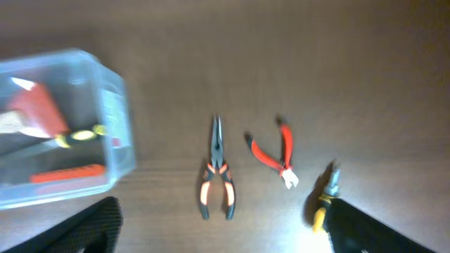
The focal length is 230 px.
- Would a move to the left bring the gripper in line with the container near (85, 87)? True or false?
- True.
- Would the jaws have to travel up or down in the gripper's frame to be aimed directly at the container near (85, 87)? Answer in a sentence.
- In the end effector's frame, the vertical direction toward the container near (85, 87) is down.
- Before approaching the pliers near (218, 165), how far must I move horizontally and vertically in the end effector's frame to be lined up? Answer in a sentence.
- The alignment correction needed for the pliers near (218, 165) in the gripper frame is 0.9cm left and 14.5cm down.
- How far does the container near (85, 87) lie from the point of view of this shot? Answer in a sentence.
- The image puts the container near (85, 87) at a depth of 39.4cm.
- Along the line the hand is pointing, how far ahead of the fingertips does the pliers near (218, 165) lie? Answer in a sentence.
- Along the tool axis, the pliers near (218, 165) sit beyond the tool tip by 24.4cm.
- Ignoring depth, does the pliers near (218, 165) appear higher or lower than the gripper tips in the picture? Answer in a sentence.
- The pliers near (218, 165) is higher in the picture.
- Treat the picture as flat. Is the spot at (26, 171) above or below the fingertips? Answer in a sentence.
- The spot at (26, 171) appears above the fingertips in the picture.
